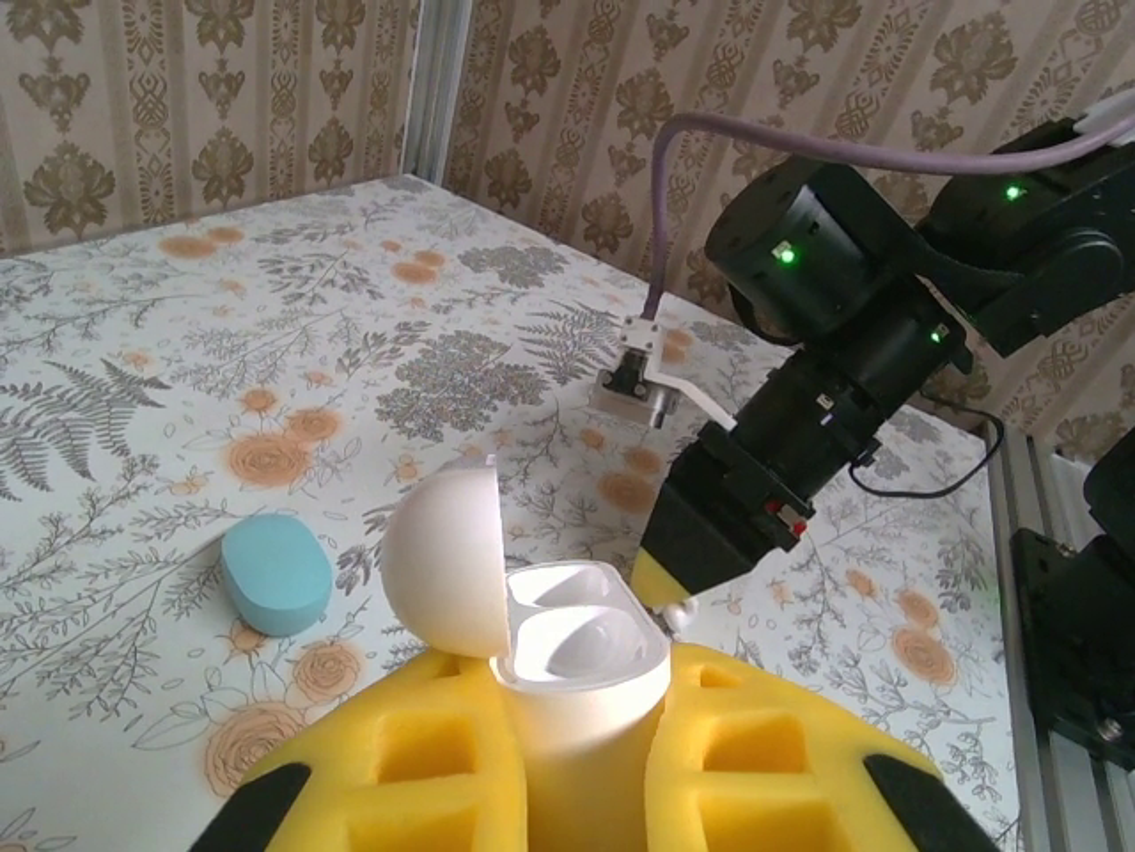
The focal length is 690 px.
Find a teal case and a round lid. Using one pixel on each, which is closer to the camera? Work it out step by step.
Teal case: pixel (273, 563), depth ≈ 30.8 cm
Round lid: pixel (444, 542), depth ≈ 7.2 cm
Compare the depths: 7.2 < 30.8
Closer: round lid
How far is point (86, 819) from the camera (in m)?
0.23
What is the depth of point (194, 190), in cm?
62.8
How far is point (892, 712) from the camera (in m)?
0.37
